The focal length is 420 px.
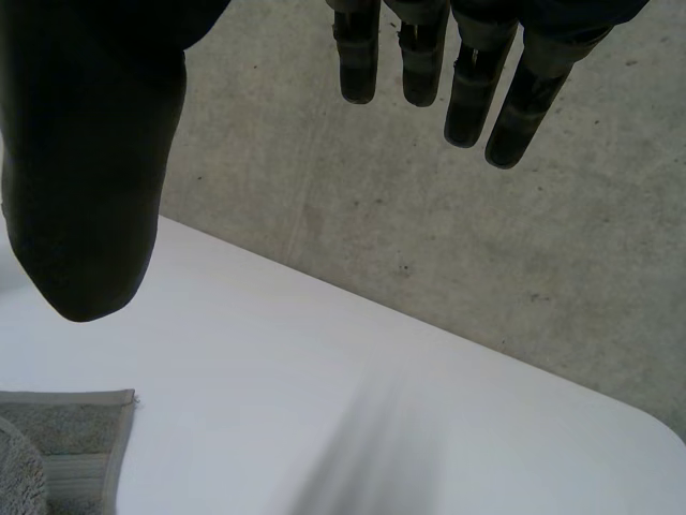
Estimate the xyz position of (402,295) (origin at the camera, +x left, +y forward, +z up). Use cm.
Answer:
(-10.8, 72.2, -7.1)

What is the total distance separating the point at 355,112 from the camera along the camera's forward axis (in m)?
0.676

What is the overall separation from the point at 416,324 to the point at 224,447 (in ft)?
1.353

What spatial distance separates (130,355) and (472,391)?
0.407m

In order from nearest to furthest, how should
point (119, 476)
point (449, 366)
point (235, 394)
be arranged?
point (119, 476) → point (235, 394) → point (449, 366)

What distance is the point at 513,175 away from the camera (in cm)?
61.9

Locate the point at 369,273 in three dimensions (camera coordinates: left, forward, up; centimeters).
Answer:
(-5.2, 73.3, -3.3)

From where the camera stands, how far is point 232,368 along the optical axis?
45.4cm

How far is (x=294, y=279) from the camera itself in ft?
2.399

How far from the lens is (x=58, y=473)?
0.293 m

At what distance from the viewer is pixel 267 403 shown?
1.359 feet

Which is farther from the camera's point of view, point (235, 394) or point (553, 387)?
point (553, 387)

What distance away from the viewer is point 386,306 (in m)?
0.735

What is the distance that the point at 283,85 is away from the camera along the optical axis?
2.314 feet

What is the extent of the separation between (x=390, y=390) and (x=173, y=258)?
0.406 metres

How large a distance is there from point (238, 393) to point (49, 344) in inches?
7.56

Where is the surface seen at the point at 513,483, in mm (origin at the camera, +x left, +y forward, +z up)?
(-168, 402, -220)

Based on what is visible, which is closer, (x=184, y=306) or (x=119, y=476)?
(x=119, y=476)

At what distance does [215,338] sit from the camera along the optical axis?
500 mm

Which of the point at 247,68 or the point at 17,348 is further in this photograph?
the point at 247,68

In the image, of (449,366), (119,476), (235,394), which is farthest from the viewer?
(449,366)

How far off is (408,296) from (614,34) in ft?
1.524

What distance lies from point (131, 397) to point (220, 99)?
21.91 inches
